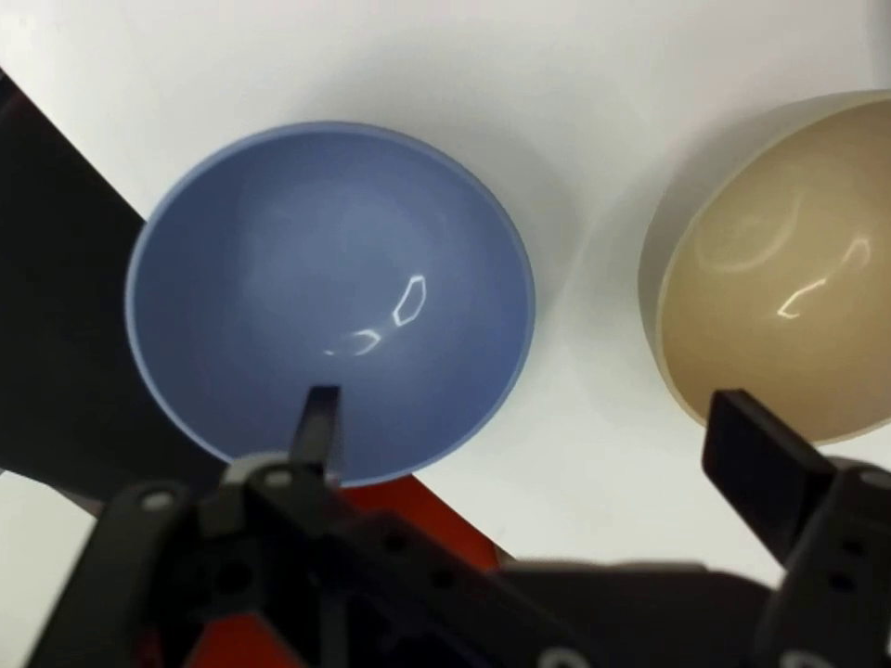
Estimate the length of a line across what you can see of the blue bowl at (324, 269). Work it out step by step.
Actual size ≈ 14.9 cm
Opposite edges: (131, 258), (530, 342)
Size in the image = √((530 - 131)² + (342 - 258)²) = 408 px
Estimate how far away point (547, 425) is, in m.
0.375
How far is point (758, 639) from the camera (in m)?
0.072
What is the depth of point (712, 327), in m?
0.321
